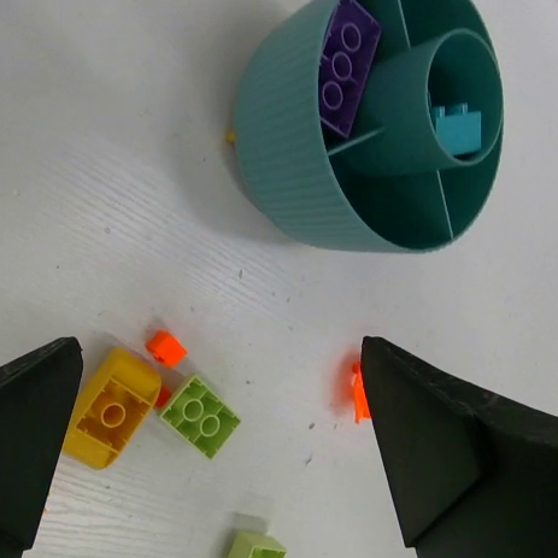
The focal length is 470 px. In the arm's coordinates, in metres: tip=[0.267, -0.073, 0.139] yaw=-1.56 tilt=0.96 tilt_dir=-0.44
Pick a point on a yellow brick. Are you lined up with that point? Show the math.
Yellow brick: pixel (113, 411)
Spot straight below the gripper: (101, 313)
Gap right in the image ~ 0.001 m
Gap up in the image ~ -0.052 m
Image right, in the arm's axes = (cos(yaw), sin(yaw)) = (cos(-1.56), sin(-1.56)) = (0.011, -1.000)
Image up, in the arm's axes = (-sin(yaw), cos(yaw)) = (1.000, 0.011)
Move = gap right * image right + gap up * image up = 0.001 * (0.011, -1.000) + (-0.052) * (1.000, 0.011) = (-0.052, -0.002) m
Goal = tip + move = (0.267, -0.073) + (-0.052, -0.002) = (0.215, -0.075) m
Length of the move = sqrt((-0.052)**2 + (-0.002)**2) = 0.052 m
Lined up (within 0.02 m)? 0.052 >= 0.02, so no
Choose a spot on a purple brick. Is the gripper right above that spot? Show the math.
Purple brick: pixel (347, 62)
Spot straight below the gripper: (101, 313)
Gap right in the image ~ 0.099 m
Gap up in the image ~ 0.125 m
Image right, in the arm's axes = (cos(yaw), sin(yaw)) = (cos(-1.56), sin(-1.56)) = (0.011, -1.000)
Image up, in the arm's axes = (-sin(yaw), cos(yaw)) = (1.000, 0.011)
Move = gap right * image right + gap up * image up = 0.099 * (0.011, -1.000) + 0.125 * (1.000, 0.011) = (0.126, -0.098) m
Goal = tip + move = (0.267, -0.073) + (0.126, -0.098) = (0.393, -0.171) m
Length of the move = sqrt(0.126**2 + (-0.098)**2) = 0.160 m
Lined up (within 0.02 m)? 0.160 >= 0.02, so no
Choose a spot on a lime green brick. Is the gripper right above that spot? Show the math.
Lime green brick: pixel (199, 416)
Spot straight below the gripper: (101, 313)
Gap right in the image ~ 0.050 m
Gap up in the image ~ -0.062 m
Image right, in the arm's axes = (cos(yaw), sin(yaw)) = (cos(-1.56), sin(-1.56)) = (0.011, -1.000)
Image up, in the arm's axes = (-sin(yaw), cos(yaw)) = (1.000, 0.011)
Move = gap right * image right + gap up * image up = 0.050 * (0.011, -1.000) + (-0.062) * (1.000, 0.011) = (-0.061, -0.051) m
Goal = tip + move = (0.267, -0.073) + (-0.061, -0.051) = (0.206, -0.124) m
Length of the move = sqrt((-0.061)**2 + (-0.051)**2) = 0.080 m
Lined up (within 0.02 m)? 0.080 >= 0.02, so no
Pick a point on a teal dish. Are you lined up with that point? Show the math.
Teal dish: pixel (293, 158)
Spot straight below the gripper: (101, 313)
Gap right in the image ~ 0.073 m
Gap up in the image ~ 0.077 m
Image right, in the arm's axes = (cos(yaw), sin(yaw)) = (cos(-1.56), sin(-1.56)) = (0.011, -1.000)
Image up, in the arm's axes = (-sin(yaw), cos(yaw)) = (1.000, 0.011)
Move = gap right * image right + gap up * image up = 0.073 * (0.011, -1.000) + 0.077 * (1.000, 0.011) = (0.078, -0.072) m
Goal = tip + move = (0.267, -0.073) + (0.078, -0.072) = (0.345, -0.145) m
Length of the move = sqrt(0.078**2 + (-0.072)**2) = 0.106 m
Lined up (within 0.02 m)? 0.106 >= 0.02, so no
